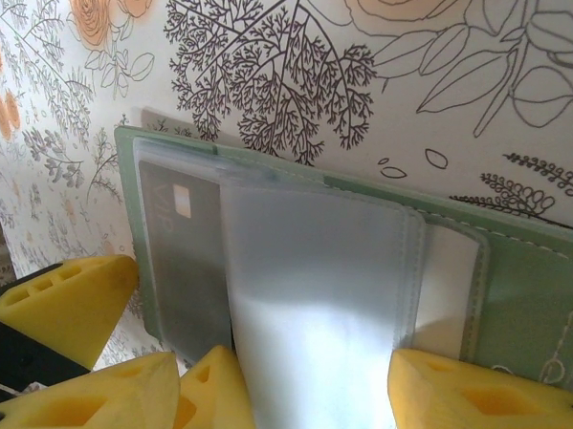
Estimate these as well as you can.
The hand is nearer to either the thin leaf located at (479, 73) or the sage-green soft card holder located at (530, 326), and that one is the sage-green soft card holder.
